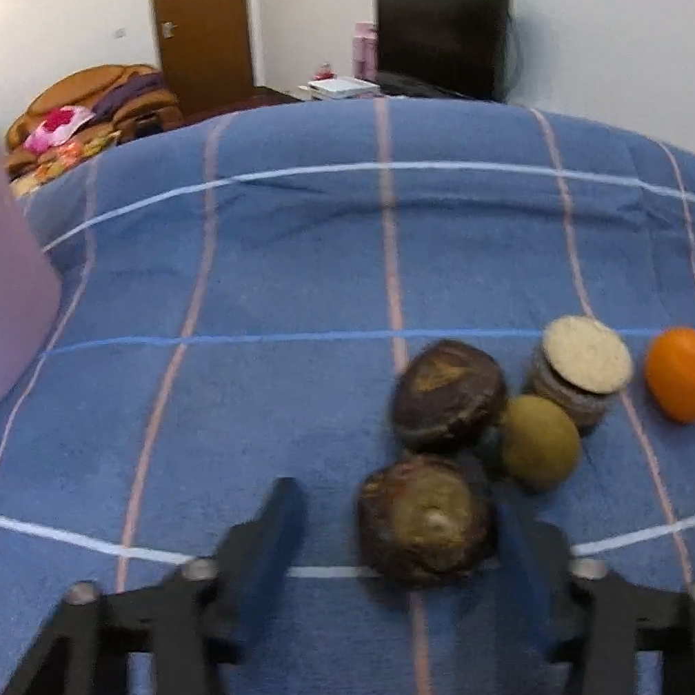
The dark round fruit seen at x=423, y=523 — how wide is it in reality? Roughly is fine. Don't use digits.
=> Four centimetres
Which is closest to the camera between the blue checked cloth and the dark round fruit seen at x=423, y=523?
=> The dark round fruit
